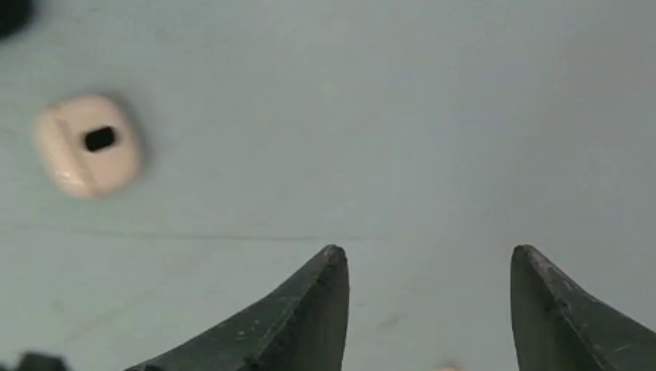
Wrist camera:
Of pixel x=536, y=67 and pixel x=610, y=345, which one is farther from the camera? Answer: pixel x=536, y=67
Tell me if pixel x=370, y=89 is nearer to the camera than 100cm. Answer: yes
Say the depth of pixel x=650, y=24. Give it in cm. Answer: approximately 51.3cm
